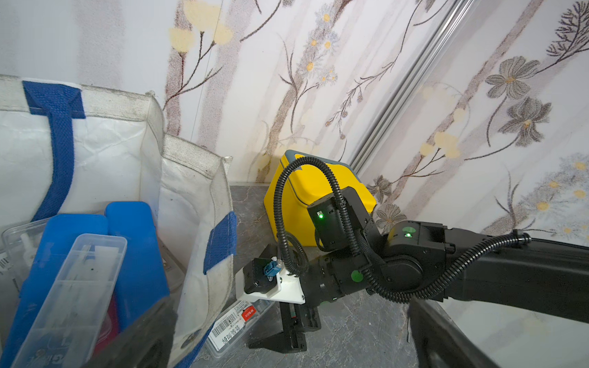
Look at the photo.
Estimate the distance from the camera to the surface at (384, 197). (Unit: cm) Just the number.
80.0

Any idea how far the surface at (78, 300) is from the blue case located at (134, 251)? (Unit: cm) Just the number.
7.6

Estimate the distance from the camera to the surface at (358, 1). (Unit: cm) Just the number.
50.4

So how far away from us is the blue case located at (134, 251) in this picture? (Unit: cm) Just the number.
26.8

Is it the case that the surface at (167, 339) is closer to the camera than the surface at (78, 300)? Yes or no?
yes

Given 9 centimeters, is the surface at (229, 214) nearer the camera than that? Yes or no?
no

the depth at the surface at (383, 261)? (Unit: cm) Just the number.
25.6

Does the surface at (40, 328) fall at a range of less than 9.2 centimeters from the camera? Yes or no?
no

